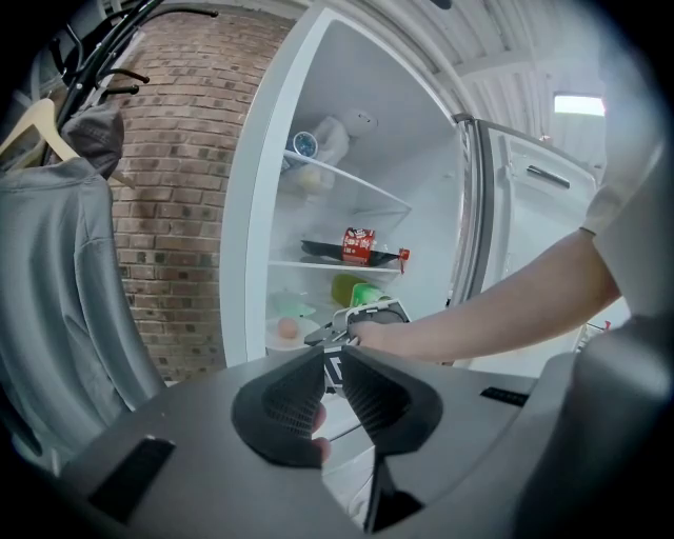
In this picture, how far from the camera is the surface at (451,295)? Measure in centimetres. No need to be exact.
The surface at (451,295) sits about 35 cm away.
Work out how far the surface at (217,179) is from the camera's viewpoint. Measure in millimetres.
475 mm.
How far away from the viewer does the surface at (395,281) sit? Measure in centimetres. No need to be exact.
I'd estimate 49 cm.
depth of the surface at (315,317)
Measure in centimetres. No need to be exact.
Somewhere near 46 cm.
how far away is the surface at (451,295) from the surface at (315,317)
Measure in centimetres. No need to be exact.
They're about 38 cm apart.
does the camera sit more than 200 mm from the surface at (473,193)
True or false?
true
